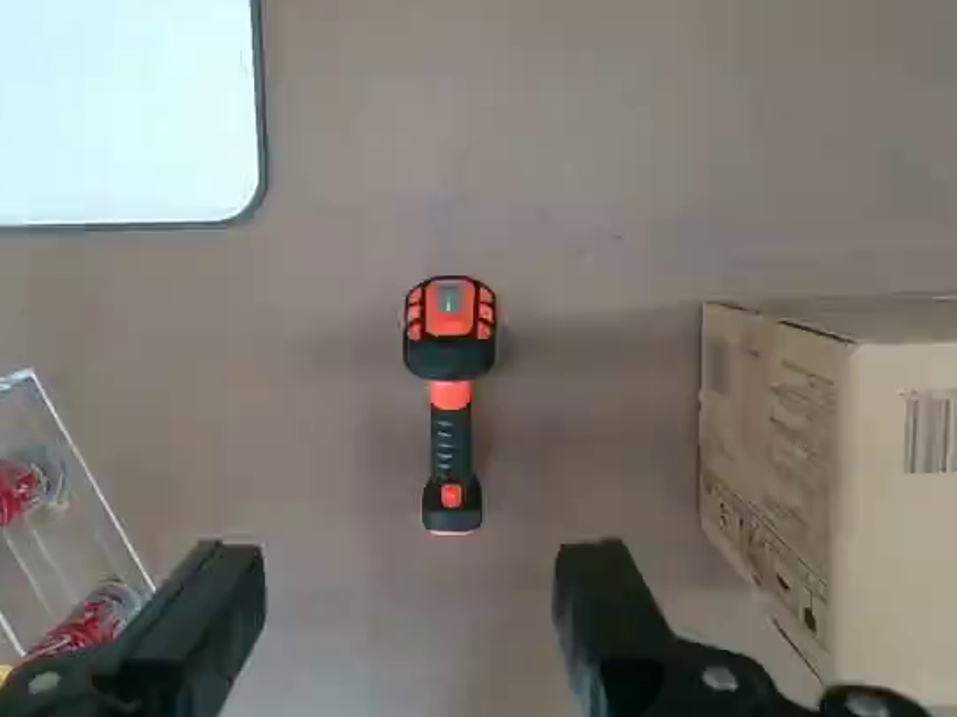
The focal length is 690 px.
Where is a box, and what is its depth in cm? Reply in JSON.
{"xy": [859, 472], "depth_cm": 35.1}
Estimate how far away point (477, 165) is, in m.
0.555
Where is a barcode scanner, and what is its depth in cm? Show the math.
Position in the image: (449, 309)
Edges: (450, 278), (450, 534)
Apparent size = 534 - 278 = 256 px
Actual size ≈ 19.7 cm
Distance = focal length * actual size / apparent size = 690 * 19.7 / 256 = 53.1 cm
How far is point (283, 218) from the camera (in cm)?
56.5
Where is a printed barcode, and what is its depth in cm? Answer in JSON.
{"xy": [956, 430], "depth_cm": 34.4}
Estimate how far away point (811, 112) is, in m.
0.542
